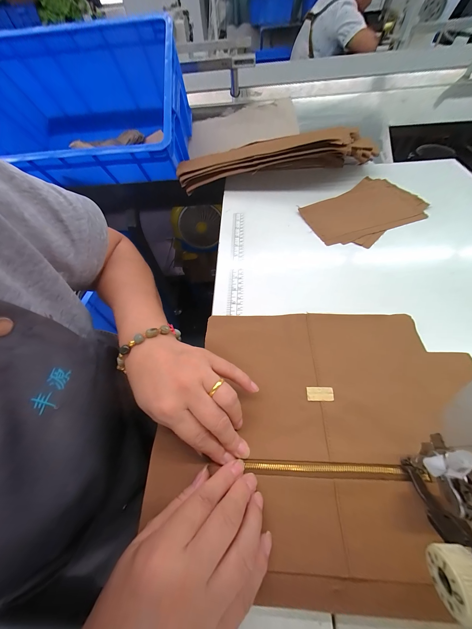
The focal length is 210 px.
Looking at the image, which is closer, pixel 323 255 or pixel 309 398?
pixel 309 398

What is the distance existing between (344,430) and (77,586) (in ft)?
1.327

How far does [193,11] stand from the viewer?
1363 mm

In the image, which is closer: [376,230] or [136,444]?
[136,444]

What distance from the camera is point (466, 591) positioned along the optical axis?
7.5 centimetres

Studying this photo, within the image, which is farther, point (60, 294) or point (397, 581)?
point (60, 294)

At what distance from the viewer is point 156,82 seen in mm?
581

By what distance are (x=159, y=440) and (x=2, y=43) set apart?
991 millimetres

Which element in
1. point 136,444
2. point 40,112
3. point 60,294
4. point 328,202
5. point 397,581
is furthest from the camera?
point 40,112

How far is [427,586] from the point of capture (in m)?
0.155

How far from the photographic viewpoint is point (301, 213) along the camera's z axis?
0.409 meters

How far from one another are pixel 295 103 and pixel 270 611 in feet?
3.518

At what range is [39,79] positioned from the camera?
573 mm

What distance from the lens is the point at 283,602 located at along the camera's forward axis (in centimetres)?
15.6

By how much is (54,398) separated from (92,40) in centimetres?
85.5

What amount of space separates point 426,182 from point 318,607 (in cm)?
71.7

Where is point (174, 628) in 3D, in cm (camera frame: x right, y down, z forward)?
(-3.5, 17.8, 11.9)

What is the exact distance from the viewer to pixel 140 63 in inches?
21.95

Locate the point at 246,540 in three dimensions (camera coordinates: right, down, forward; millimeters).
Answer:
(8, 161, 149)

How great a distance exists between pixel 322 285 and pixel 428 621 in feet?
1.415

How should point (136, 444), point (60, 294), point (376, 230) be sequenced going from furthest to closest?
point (376, 230) → point (136, 444) → point (60, 294)

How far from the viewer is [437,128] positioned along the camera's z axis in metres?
0.653

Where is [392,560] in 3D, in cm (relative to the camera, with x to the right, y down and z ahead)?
(12.3, 19.2, 16.3)
